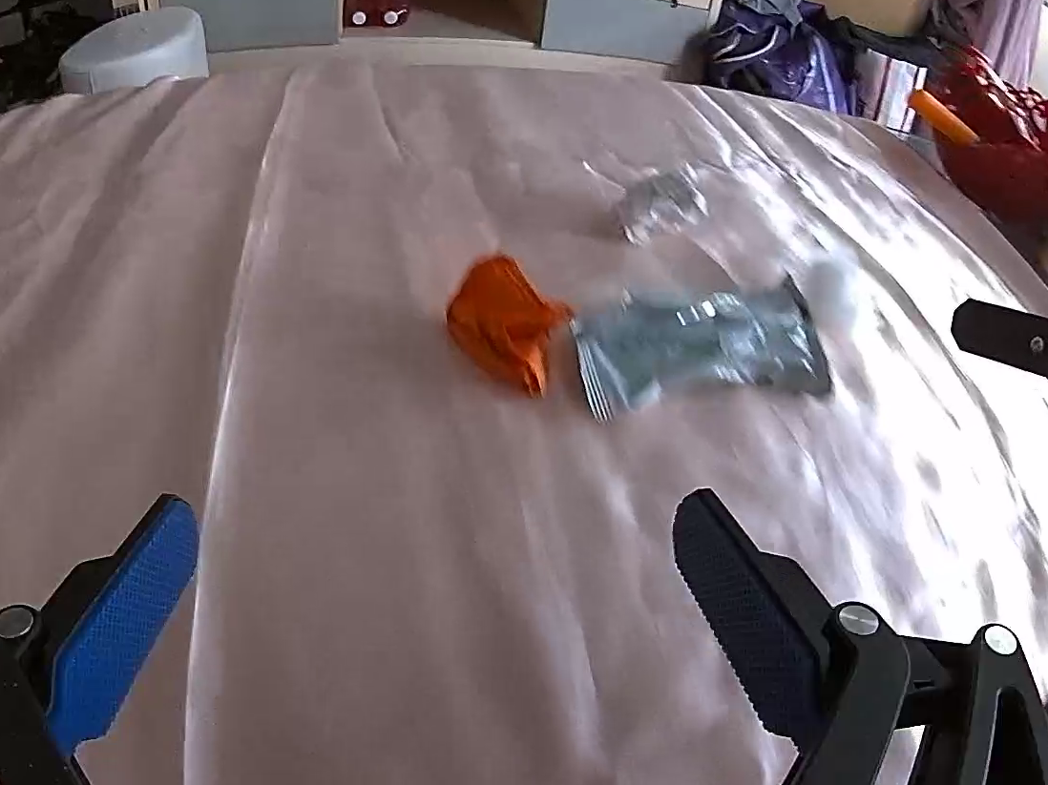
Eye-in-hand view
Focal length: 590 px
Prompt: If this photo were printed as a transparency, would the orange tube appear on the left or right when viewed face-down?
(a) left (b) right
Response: a

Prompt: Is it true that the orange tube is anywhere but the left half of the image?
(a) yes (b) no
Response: a

